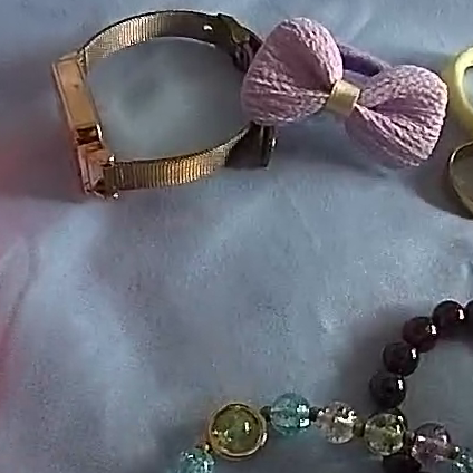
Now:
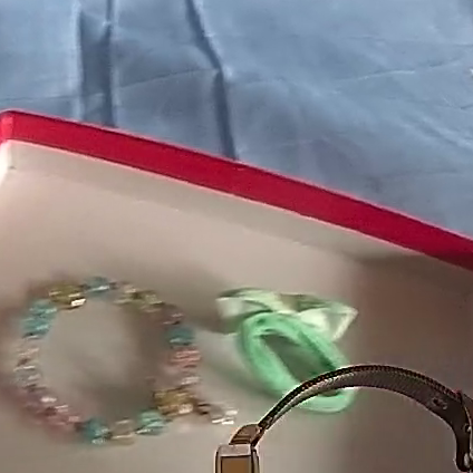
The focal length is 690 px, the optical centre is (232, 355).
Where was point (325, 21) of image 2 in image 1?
out of view
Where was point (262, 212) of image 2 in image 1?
out of view
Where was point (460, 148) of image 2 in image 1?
out of view
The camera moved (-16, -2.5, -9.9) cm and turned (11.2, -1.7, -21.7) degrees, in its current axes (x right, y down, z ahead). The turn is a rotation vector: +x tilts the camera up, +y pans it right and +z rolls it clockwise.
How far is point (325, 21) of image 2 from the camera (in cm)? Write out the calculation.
In image 1: out of view, so can't triangulate
Depth ≈ 38.4 cm
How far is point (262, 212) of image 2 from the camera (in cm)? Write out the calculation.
In image 1: out of view, so can't triangulate
Depth ≈ 27.0 cm
